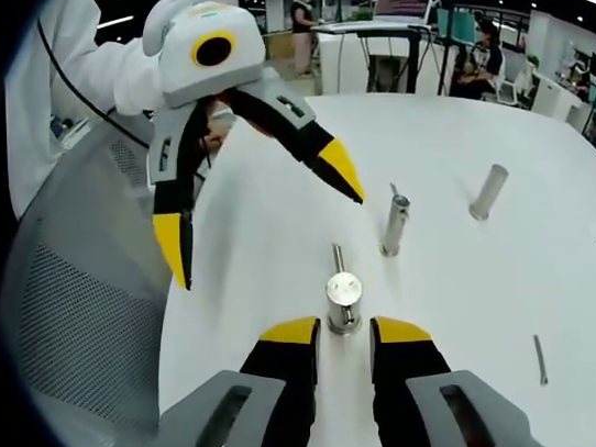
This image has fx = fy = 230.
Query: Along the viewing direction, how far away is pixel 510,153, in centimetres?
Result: around 26.8 centimetres
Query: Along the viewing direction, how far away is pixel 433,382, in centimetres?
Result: around 4.7 centimetres
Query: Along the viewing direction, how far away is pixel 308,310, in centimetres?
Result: around 17.7 centimetres
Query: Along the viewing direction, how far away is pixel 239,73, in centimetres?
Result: around 13.4 centimetres
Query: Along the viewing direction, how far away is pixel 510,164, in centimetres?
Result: around 24.9 centimetres
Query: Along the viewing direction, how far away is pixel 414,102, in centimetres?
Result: around 41.1 centimetres
